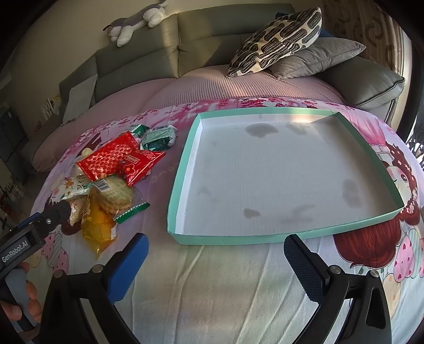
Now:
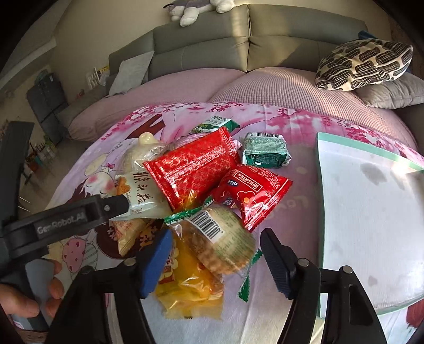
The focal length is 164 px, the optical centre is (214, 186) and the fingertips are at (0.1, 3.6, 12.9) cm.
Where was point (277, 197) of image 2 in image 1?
[151, 164]
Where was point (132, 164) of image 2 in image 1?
[77, 171]
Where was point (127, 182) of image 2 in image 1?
[72, 180]
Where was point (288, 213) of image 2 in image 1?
[167, 175]
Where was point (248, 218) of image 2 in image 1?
[129, 179]
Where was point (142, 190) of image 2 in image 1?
[80, 183]
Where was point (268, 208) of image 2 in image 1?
[143, 172]
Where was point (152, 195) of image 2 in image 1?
[86, 184]
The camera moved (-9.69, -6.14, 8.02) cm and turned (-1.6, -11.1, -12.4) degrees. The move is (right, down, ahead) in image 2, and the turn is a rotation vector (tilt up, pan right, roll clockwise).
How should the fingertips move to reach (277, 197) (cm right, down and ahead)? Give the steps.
Match in image 1: (151, 164)
Lens distortion: too large to triangulate
Depth by eye: about 14.6 cm
Right of the camera: about 5.9 cm
Down from the camera: about 0.9 cm
From the fingertips = (right, down, depth) - fingertips = (5.9, 0.9, 14.6) - (0.1, 3.6, 12.9) = (5.8, -2.7, 1.7) cm
Between the fingers? no
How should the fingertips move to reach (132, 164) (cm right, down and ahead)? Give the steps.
Match in image 1: (77, 171)
Lens distortion: too large to triangulate
Depth by eye: about 21.1 cm
Right of the camera: about -11.9 cm
Down from the camera: about -3.2 cm
From the fingertips = (right, down, depth) - fingertips = (-11.9, -3.2, 21.1) - (0.1, 3.6, 12.9) = (-12.0, -6.8, 8.2) cm
Between the fingers? no
